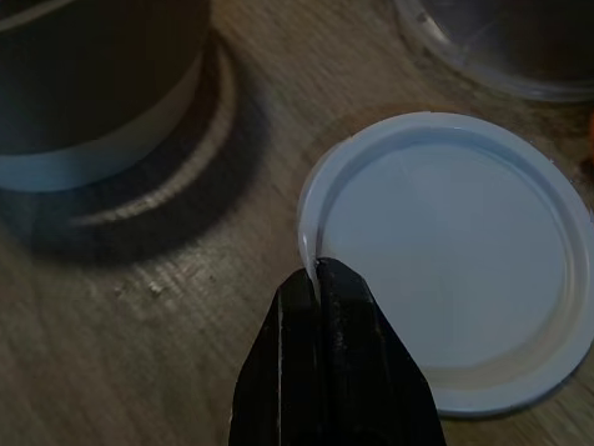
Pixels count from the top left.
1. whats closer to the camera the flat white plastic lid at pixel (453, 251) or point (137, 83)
point (137, 83)
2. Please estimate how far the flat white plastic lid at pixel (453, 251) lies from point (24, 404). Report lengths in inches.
4.2
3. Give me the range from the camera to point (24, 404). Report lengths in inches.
4.4
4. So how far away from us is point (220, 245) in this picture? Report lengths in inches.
5.0
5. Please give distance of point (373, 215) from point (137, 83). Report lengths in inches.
2.5
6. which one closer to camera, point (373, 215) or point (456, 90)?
point (373, 215)
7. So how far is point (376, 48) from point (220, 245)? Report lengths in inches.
3.0
